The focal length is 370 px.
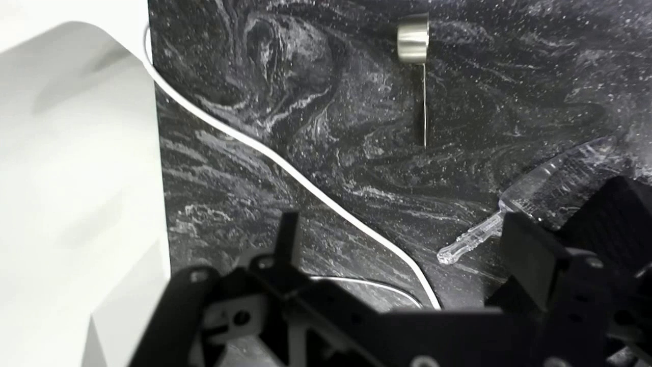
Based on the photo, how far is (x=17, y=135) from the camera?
63.6 cm

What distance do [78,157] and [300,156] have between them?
45.3 centimetres

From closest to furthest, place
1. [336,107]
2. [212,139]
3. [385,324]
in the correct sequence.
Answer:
[385,324], [336,107], [212,139]

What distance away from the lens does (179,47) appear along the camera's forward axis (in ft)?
1.372

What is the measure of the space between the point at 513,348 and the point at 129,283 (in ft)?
2.290

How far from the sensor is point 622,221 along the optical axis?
348 millimetres

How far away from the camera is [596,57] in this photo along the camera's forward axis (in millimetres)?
330

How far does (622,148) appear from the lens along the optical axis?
1.198 ft

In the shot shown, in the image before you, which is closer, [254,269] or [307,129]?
[254,269]

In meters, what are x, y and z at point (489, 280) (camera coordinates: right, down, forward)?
(0.215, 0.129, 0.500)

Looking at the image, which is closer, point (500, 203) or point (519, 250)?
point (519, 250)

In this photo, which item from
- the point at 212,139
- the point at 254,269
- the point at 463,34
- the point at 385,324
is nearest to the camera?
the point at 385,324

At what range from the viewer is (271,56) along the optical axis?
39.9cm

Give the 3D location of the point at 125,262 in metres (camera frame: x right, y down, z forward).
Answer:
(-0.350, 0.135, 0.644)

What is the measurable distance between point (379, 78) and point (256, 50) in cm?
13.4

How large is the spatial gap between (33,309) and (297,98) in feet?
1.690

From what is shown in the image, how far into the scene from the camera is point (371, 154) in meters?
0.437

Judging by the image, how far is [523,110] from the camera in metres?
0.369

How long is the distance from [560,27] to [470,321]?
331 mm

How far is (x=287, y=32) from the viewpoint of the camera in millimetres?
381

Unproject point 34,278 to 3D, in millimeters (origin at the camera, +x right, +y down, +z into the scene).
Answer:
(-444, 141, 565)

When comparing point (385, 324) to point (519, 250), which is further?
point (519, 250)

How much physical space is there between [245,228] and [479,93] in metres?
0.368
